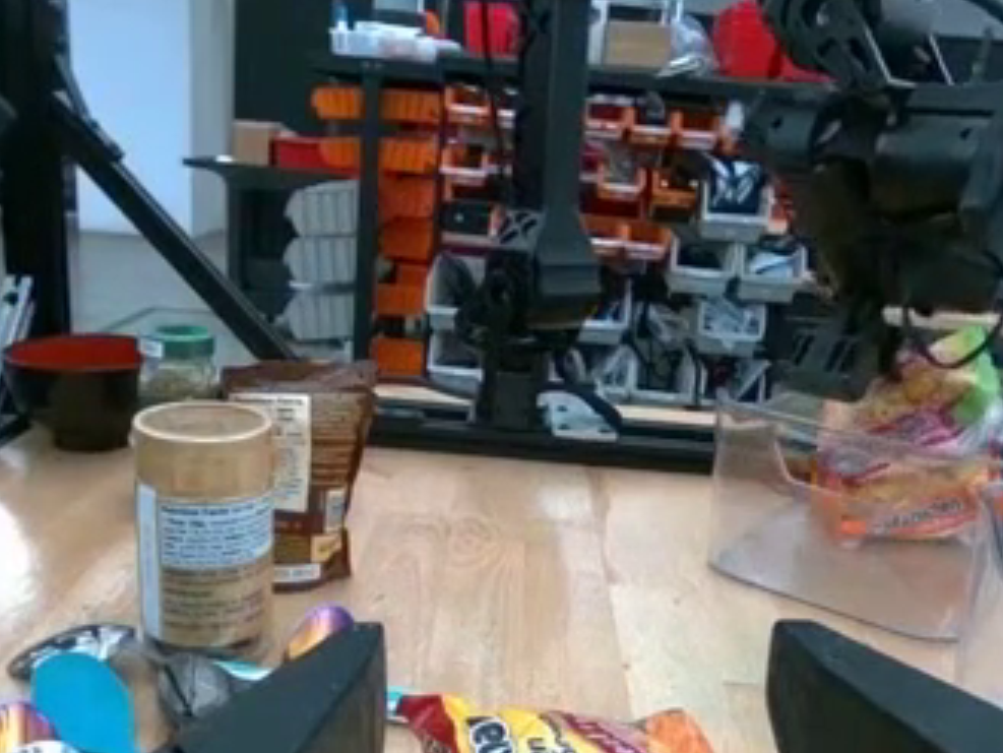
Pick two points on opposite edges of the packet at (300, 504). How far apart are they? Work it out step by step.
Physical size ≈ 11.9 cm
Edge pixels: (300, 364), (300, 589)
Size in pixels = 589 - 364 = 225 px
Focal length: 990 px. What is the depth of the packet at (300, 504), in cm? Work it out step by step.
Depth = focal length · physical size / size in pixels = 990 · 11.9 / 225 = 52.4 cm
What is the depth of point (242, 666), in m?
0.429
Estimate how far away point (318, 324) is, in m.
3.117
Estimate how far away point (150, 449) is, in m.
0.400
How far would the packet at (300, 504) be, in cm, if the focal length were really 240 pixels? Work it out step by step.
Depth = focal length · physical size / size in pixels = 240 · 11.9 / 225 = 12.7 cm
